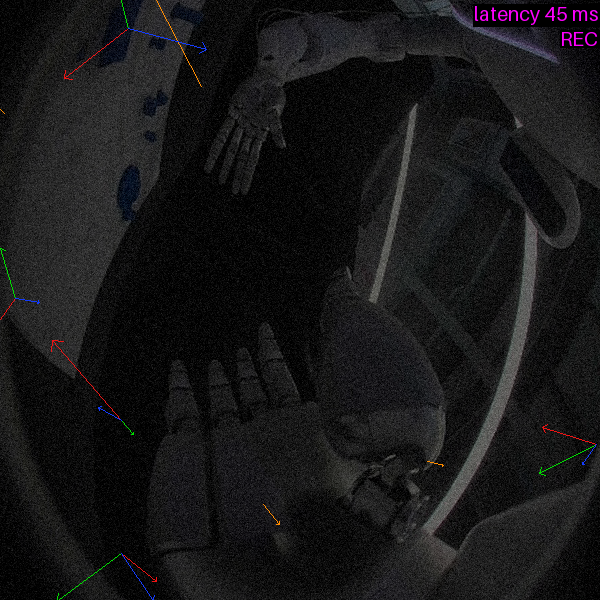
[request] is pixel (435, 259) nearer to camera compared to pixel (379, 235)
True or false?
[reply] True
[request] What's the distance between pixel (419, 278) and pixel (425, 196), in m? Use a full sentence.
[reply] The actual distance between pixel (419, 278) and pixel (425, 196) is close to 0.83 metres.
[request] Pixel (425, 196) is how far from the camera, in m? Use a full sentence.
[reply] Pixel (425, 196) lies at roughly 1.78 metres from the camera.
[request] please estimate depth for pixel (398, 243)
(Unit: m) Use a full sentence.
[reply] From where the picture was taken, pixel (398, 243) is about 2.09 metres away.
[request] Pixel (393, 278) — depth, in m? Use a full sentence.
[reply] Pixel (393, 278) appears at a camera distance of 2.13 metres.
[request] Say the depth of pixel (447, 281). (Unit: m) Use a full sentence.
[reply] From the viewpoint of this photo, pixel (447, 281) is 1.69 metres away.
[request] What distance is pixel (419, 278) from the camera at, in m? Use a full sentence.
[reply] The distance between the lens and pixel (419, 278) is 1.93 metres.
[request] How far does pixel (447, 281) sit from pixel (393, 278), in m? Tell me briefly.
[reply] Straight-line distance, pixel (393, 278) to pixel (447, 281): 0.68 metres.
